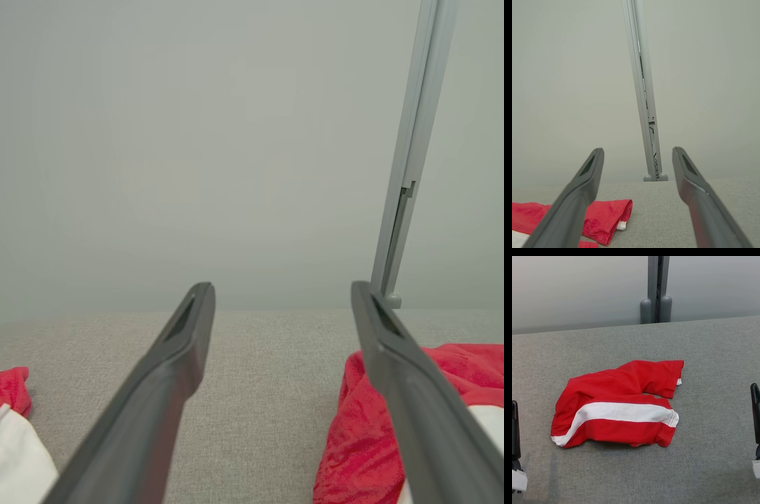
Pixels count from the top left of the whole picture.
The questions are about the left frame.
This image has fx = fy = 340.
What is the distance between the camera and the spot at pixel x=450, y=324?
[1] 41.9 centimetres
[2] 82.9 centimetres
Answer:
[1]
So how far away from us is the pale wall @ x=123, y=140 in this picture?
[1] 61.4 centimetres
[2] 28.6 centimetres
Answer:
[1]
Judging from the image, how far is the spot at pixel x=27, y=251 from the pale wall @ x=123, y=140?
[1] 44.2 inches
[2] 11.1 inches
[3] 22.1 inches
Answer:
[2]
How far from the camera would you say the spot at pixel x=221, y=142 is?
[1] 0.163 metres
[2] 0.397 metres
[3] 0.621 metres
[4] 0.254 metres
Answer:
[3]
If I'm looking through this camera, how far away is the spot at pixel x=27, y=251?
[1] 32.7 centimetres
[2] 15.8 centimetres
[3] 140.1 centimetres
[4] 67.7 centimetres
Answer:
[4]
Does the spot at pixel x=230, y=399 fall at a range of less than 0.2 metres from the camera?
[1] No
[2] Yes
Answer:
[1]
